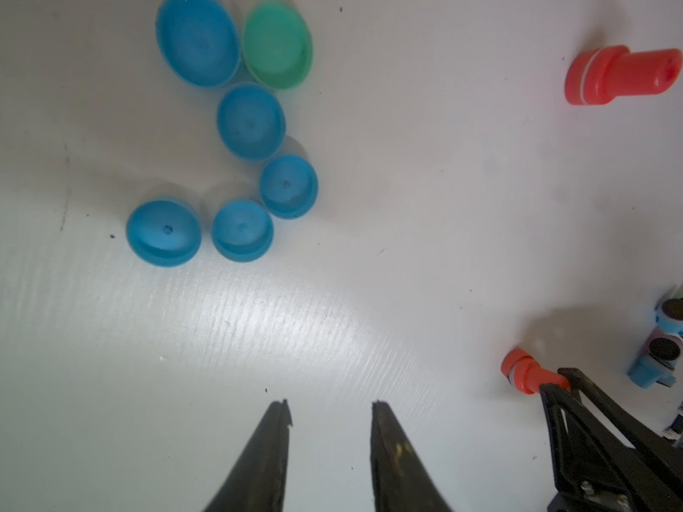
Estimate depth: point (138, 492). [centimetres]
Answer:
15.5
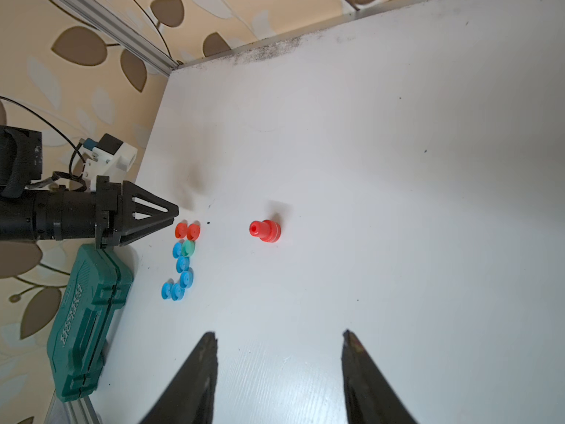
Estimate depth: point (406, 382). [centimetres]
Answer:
21.0
